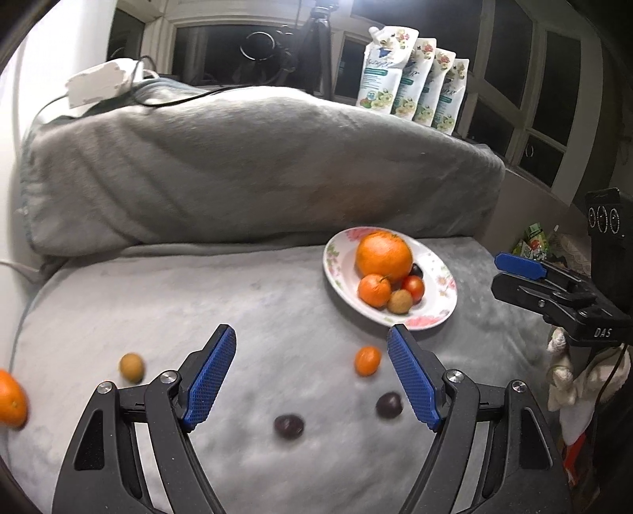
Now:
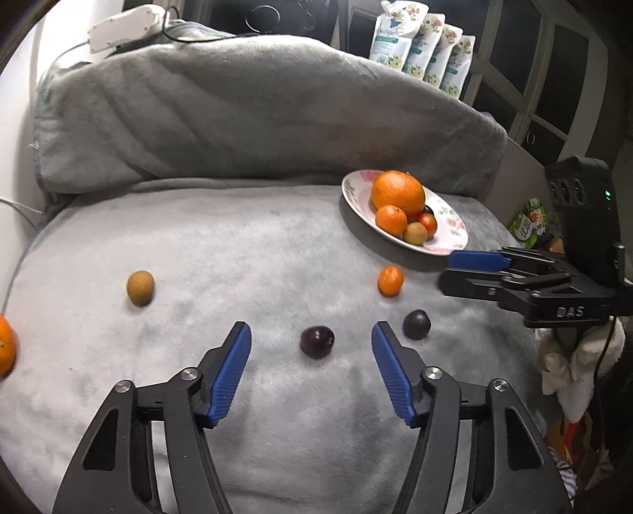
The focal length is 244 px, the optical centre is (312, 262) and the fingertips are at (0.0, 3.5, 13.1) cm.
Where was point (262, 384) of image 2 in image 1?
[239, 461]
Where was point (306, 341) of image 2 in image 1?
[277, 429]
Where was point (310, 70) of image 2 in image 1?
[284, 130]
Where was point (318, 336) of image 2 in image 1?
[287, 427]
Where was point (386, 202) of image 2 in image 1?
[369, 271]
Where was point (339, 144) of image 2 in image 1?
[321, 206]
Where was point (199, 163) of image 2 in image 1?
[182, 230]
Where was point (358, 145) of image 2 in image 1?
[342, 205]
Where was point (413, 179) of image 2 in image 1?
[399, 240]
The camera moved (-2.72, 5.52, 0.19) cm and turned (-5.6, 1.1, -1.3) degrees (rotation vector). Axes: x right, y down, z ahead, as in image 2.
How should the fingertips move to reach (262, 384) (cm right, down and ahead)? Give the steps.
Same point in image 1: (239, 461)
Lens distortion: too large to triangulate
Estimated depth ≈ 14.1 cm
Right of the camera ≈ -3.2 cm
Down from the camera ≈ 7.9 cm
Offset = (right, down, depth) − fingertips = (-3.2, 7.9, 14.1) − (0.0, 3.5, 13.1) = (-3.2, 4.4, 1.0) cm
Would closing now pinch that exact spot? no
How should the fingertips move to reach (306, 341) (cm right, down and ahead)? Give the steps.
Same point in image 1: (277, 429)
Lens distortion: too large to triangulate
Estimated depth ≈ 15.8 cm
Right of the camera ≈ -0.4 cm
Down from the camera ≈ 5.3 cm
Offset = (right, down, depth) − fingertips = (-0.4, 5.3, 15.8) − (0.0, 3.5, 13.1) = (-0.4, 1.8, 2.7) cm
Would closing now pinch that exact spot? no
